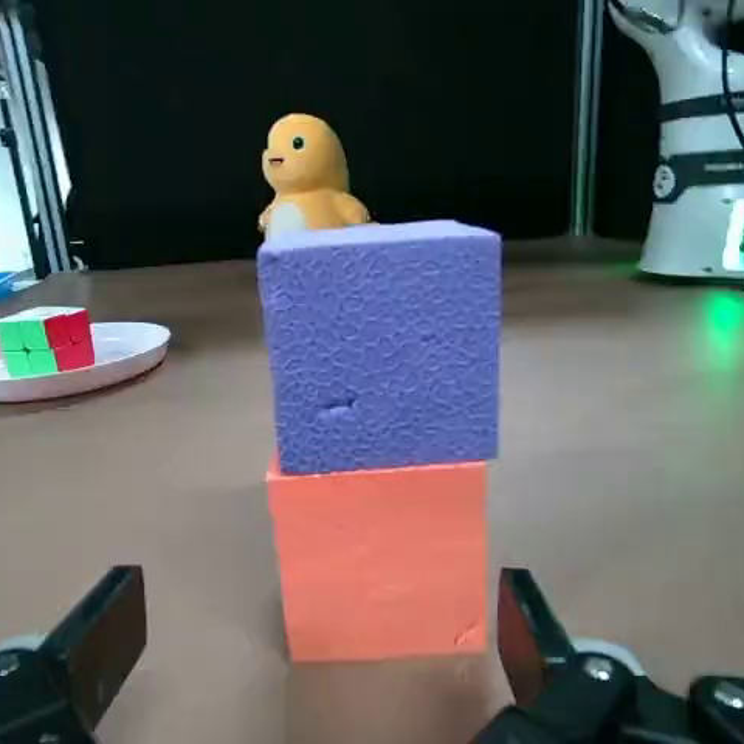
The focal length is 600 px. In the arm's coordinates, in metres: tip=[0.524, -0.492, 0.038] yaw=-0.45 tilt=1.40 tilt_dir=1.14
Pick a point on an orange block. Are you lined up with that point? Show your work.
Orange block: at (378, 558)
Going straight down, the gripper lands at: (339, 699)
Error right in the picture ≈ 0.014 m
Error up in the picture ≈ 0.015 m
Picture right, in the arm's axes = (cos(yaw), sin(yaw)) = (cos(-0.45), sin(-0.45)) = (0.900, -0.435)
Picture up, in the arm's axes = (-sin(yaw), cos(yaw)) = (0.435, 0.900)
Move = error right × picture right + error up × picture up = 0.014 × (0.900, -0.435) + 0.015 × (0.435, 0.900) = (0.019, 0.007) m
Target = tip + move = (0.524, -0.492) + (0.019, 0.007) = (0.543, -0.485) m
Length of the move = √(0.019² + 0.007²) = 0.02025 m
Lined up (within 0.02 m)? 0.02025 ≥ 0.02, so no
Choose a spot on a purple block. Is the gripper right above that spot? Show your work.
Purple block: at (380, 344)
Going straight down, the gripper lands at: (339, 699)
Error right in the picture ≈ 0.018 m
Error up in the picture ≈ 0.014 m
Picture right, in the arm's axes = (cos(yaw), sin(yaw)) = (cos(-0.45), sin(-0.45)) = (0.900, -0.435)
Picture up, in the arm's axes = (-sin(yaw), cos(yaw)) = (0.435, 0.900)
Move = error right × picture right + error up × picture up = 0.018 × (0.900, -0.435) + 0.014 × (0.435, 0.900) = (0.022, 0.005) m
Target = tip + move = (0.524, -0.492) + (0.022, 0.005) = (0.546, -0.487) m
Length of the move = √(0.022² + 0.005²) = 0.023 m
Lined up (within 0.02 m)? 0.023 ≥ 0.02, so no
